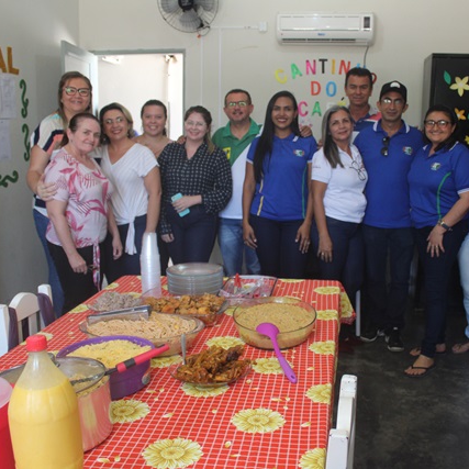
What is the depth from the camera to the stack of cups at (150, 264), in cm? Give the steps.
Edges: (149, 232), (151, 296)
Physical size parallel to the image plane ≈ 22.0 cm
Size in pixels = sqrt((151 - 149)^2 + (296 - 232)^2) = 64 px
Focal length ≈ 530 px
Distance from the camera = focal length * physical size / size in pixels = 530 * 22.0 / 64 = 182.2 cm
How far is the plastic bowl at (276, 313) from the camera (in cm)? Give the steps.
Edges: (232, 318), (316, 318)
Physical size parallel to the image plane ≈ 24.3 cm
Size in pixels = 316 - 232 = 84 px
Distance from the camera = focal length * physical size / size in pixels = 530 * 24.3 / 84 = 153.3 cm
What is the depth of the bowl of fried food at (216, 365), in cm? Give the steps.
Edges: (174, 368), (249, 368)
Physical size parallel to the image plane ≈ 17.9 cm
Size in pixels = 249 - 174 = 75 px
Distance from the camera = focal length * physical size / size in pixels = 530 * 17.9 / 75 = 126.5 cm
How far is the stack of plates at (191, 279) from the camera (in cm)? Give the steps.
Edges: (166, 277), (223, 277)
Physical size parallel to the image plane ≈ 20.4 cm
Size in pixels = 223 - 166 = 57 px
Distance from the camera = focal length * physical size / size in pixels = 530 * 20.4 / 57 = 189.7 cm
